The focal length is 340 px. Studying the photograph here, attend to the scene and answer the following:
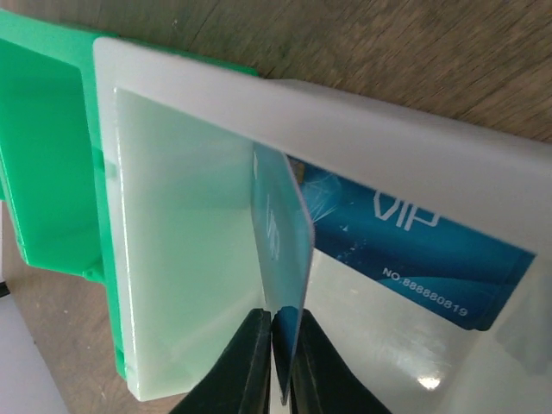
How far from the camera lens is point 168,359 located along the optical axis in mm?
149

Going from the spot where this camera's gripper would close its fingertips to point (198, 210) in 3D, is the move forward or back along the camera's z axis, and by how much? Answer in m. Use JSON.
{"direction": "forward", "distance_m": 0.032}

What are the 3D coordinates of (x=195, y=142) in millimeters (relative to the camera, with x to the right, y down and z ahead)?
(-26, -21, 112)

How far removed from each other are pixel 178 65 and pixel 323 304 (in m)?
0.129

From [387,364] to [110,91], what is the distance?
15.2cm

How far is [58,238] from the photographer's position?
21.4 centimetres

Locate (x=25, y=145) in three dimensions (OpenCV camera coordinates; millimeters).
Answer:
(-135, -33, 180)

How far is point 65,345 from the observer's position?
1.927 feet

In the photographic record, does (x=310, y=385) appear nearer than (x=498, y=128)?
Yes

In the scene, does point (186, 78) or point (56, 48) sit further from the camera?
point (56, 48)

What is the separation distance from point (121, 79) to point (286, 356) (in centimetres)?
7.9

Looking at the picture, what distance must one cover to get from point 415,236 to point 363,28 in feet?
0.245

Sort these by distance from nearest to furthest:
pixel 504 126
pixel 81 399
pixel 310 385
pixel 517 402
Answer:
pixel 310 385, pixel 504 126, pixel 517 402, pixel 81 399

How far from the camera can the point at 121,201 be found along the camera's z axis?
0.103 m

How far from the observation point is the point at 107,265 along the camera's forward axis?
0.126 metres

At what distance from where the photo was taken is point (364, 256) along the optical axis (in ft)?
0.384

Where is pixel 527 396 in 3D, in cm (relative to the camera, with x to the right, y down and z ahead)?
(8.9, 6.7, 11.7)

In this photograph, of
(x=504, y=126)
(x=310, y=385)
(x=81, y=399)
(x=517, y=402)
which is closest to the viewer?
(x=310, y=385)

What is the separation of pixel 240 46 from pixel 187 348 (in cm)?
14.3

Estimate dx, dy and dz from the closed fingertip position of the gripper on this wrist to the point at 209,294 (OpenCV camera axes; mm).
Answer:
(-31, 5, 56)

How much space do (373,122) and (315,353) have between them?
46 millimetres

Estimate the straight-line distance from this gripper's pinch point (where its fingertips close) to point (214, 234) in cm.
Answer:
5.6

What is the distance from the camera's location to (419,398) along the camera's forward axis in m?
0.145

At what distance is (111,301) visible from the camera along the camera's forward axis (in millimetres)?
134

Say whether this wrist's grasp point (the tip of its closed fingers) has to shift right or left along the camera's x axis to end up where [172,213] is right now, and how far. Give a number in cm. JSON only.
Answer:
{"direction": "left", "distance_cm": 3.7}

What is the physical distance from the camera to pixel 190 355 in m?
0.160
